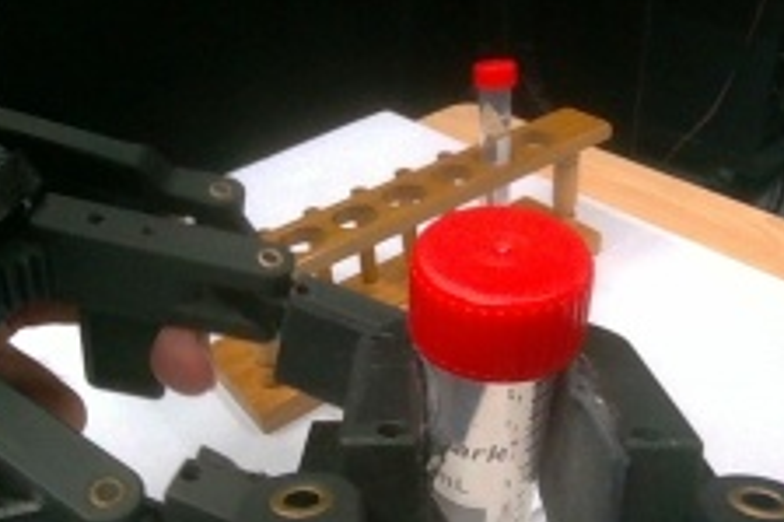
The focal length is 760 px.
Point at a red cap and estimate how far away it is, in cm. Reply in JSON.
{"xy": [502, 264], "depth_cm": 7.5}
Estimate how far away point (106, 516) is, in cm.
10.8
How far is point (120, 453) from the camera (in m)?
0.373
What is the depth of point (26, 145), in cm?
16.2
